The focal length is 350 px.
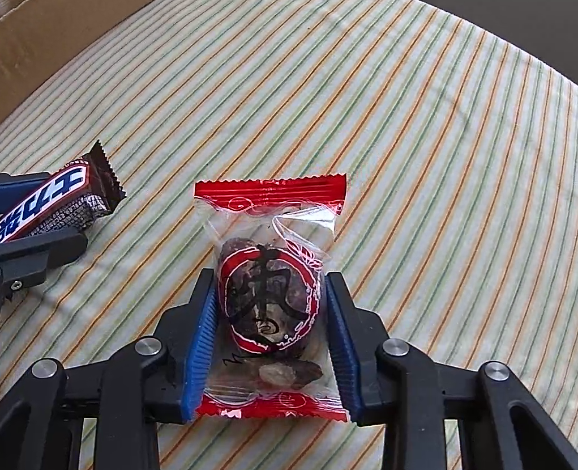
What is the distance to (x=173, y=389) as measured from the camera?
7.0cm

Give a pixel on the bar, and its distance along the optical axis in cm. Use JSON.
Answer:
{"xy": [53, 206], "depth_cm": 12.0}

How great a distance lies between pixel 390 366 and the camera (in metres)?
0.077

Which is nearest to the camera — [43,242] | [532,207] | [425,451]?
[425,451]

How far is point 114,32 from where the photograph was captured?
0.193 m

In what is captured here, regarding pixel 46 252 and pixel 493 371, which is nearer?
pixel 493 371

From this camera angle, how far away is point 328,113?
6.33 inches

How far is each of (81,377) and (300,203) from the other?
0.089 m

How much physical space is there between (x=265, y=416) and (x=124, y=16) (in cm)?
26.1

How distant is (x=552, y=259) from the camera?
5.20 inches

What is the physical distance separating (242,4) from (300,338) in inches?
8.18

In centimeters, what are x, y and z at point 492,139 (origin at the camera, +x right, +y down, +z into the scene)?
(10.7, -4.6, 15.5)

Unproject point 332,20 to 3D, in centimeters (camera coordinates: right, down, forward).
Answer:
(2.9, -13.1, 18.6)

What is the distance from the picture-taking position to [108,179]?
0.132 meters

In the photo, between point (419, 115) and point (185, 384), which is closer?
point (185, 384)

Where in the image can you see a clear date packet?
(271, 288)

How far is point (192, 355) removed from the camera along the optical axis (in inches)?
3.15

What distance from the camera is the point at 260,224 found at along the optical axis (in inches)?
4.56

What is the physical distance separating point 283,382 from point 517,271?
11.0 centimetres
